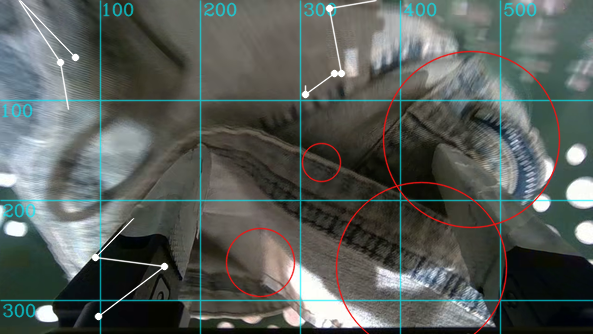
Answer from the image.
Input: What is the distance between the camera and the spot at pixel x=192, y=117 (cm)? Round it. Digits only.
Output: 13
